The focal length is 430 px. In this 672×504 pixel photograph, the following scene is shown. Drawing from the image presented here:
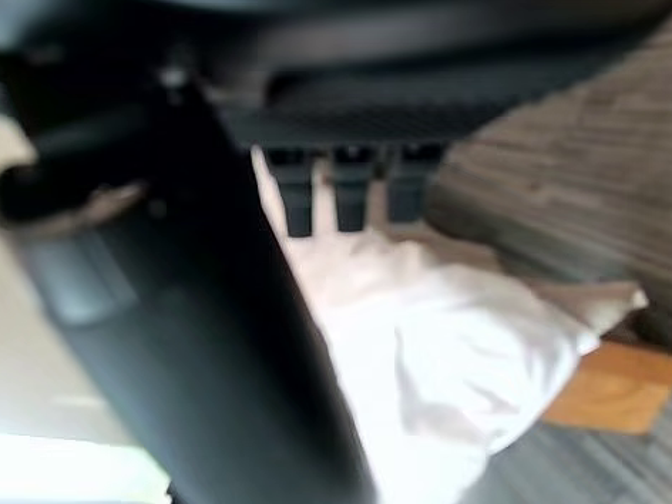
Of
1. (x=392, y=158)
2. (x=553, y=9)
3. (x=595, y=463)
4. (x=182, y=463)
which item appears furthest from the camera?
(x=595, y=463)

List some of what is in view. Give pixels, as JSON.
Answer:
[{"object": "wooden leg", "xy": [618, 386]}]

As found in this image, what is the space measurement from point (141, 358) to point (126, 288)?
0.035 ft

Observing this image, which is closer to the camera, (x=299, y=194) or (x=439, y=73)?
(x=439, y=73)

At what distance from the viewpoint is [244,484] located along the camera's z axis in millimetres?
73

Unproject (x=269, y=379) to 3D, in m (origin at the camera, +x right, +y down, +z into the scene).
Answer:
(-0.010, 0.019, 0.066)

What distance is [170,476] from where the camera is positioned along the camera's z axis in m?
0.073

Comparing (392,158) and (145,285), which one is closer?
(145,285)

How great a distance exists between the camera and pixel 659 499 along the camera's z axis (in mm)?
545

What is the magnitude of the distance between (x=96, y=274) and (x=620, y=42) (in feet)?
0.235

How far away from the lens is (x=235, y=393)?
0.212 ft

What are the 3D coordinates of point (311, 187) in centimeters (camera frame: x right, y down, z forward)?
(-0.9, -2.4, 15.6)

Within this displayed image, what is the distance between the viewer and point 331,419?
7.6 cm

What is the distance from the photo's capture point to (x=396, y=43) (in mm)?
50

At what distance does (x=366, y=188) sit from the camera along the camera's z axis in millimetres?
164

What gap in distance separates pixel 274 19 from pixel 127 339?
45 mm

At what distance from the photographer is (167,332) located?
59mm
